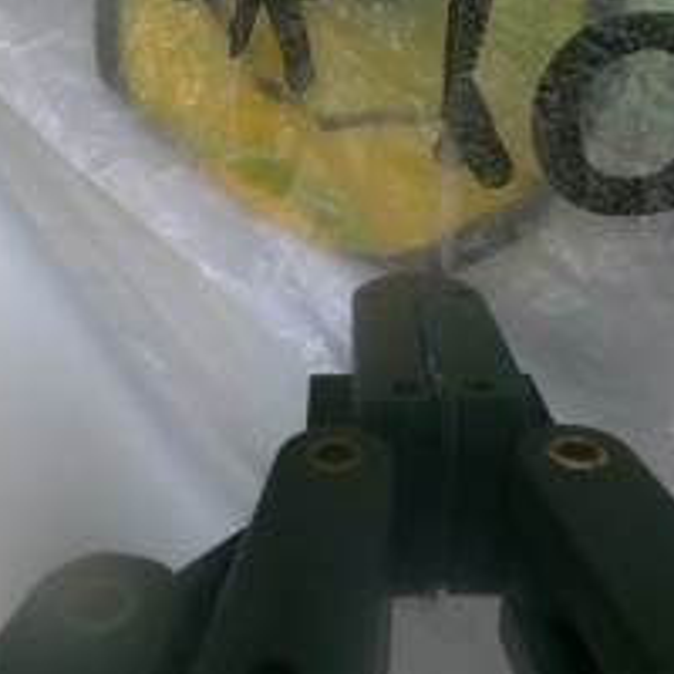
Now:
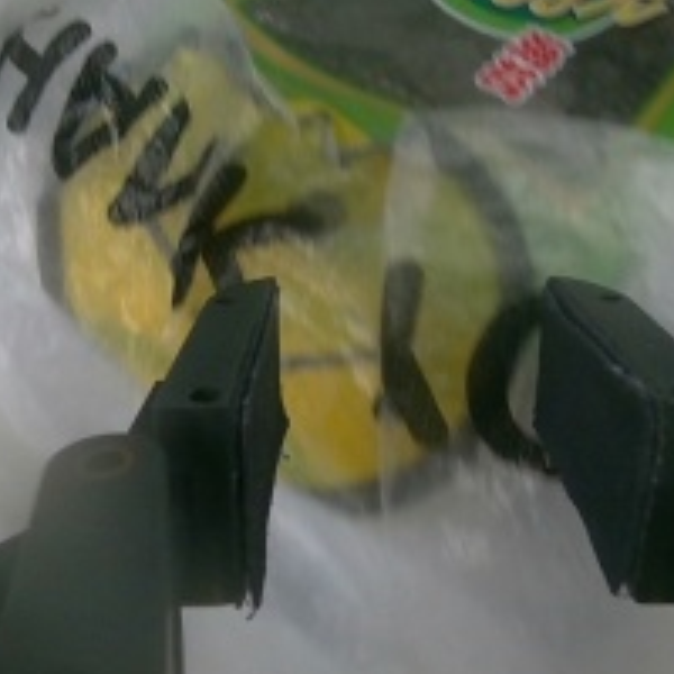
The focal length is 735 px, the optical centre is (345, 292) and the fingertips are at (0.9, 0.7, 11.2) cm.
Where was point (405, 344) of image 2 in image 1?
[468, 77]
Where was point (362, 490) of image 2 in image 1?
[422, 249]
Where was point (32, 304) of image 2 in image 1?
[85, 86]
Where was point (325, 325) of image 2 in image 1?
[391, 76]
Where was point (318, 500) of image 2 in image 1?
[373, 264]
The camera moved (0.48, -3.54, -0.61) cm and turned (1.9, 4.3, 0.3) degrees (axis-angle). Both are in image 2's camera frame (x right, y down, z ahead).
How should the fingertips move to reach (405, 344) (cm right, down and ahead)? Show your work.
In image 1: (468, 77)
Lens distortion: small
With the camera's turn undone = (468, 77) rotated by (-1.9, -4.3, -0.3) degrees = (410, 105)
Disparity in y = 105 - 344 = -239 px
Pixels from centre = 105 - 292 = -187 px
Depth = (focal length * move down - pixels from centre * move ahead) / disparity = (735 * (-3.54) - (-187) * (-0.61)) / (-239) = (-2601.9 - 114.07) / (-239) = -2715.97 / (-239) = 11.4 cm
Right of the camera = (x - centre x) * depth / focal length = (405 - 345) * 11.4 / 735 = 0.9 cm
Down from the camera = (y - centre y) * depth / focal length = (344 - 292) * 11.4 / 735 = 0.8 cm
From the fingertips = (right, down, depth) - fingertips = (0.9, 0.8, 11.4) - (0.9, 0.7, 11.2) = (0.0, 0.1, 0.2) cm
Between the fingers? yes
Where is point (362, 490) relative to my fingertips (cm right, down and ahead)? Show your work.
In image 1: (422, 249)
Lens distortion: small
With the camera's turn undone = (422, 249) rotated by (-1.9, -4.3, -0.3) degrees = (366, 273)
Disparity in y = 273 - 490 = -217 px
Pixels from centre = 273 - 292 = -19 px
Depth = (focal length * move down - pixels from centre * move ahead) / disparity = (735 * (-3.54) - (-19) * (-0.61)) / (-217) = (-2601.9 - 11.59) / (-217) = -2613.49 / (-217) = 12.0 cm
Right of the camera = (x - centre x) * depth / focal length = (362 - 345) * 12.0 / 735 = 0.3 cm
Down from the camera = (y - centre y) * depth / focal length = (490 - 292) * 12.0 / 735 = 3.2 cm
From the fingertips = (right, down, depth) - fingertips = (0.3, 3.2, 12.0) - (0.9, 0.7, 11.2) = (-0.6, 2.5, 0.8) cm
Between the fingers? no
